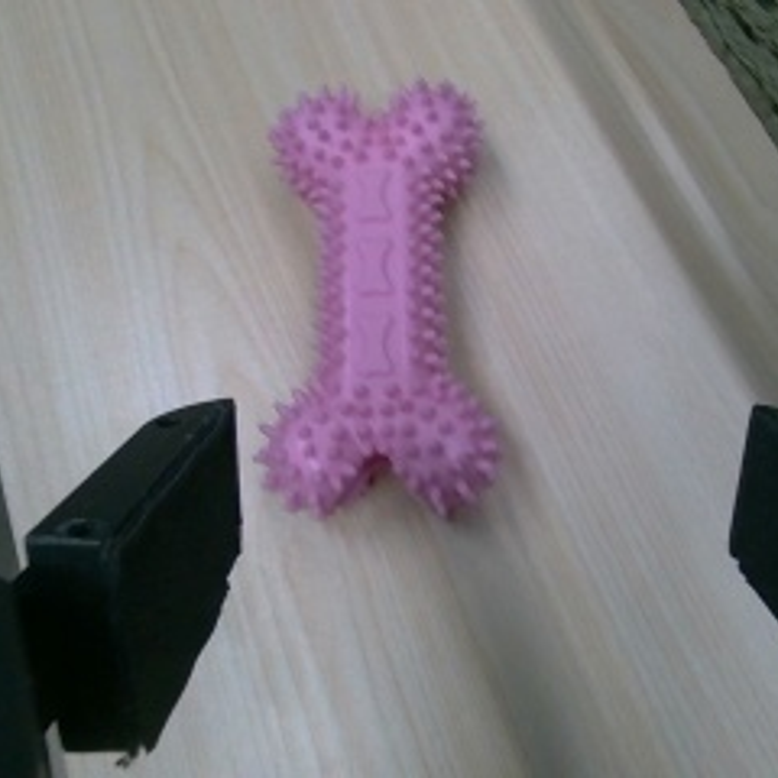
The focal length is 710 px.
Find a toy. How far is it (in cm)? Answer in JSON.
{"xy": [380, 361], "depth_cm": 16.7}
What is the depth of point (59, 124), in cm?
22.9
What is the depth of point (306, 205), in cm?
21.3
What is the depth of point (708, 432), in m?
0.184
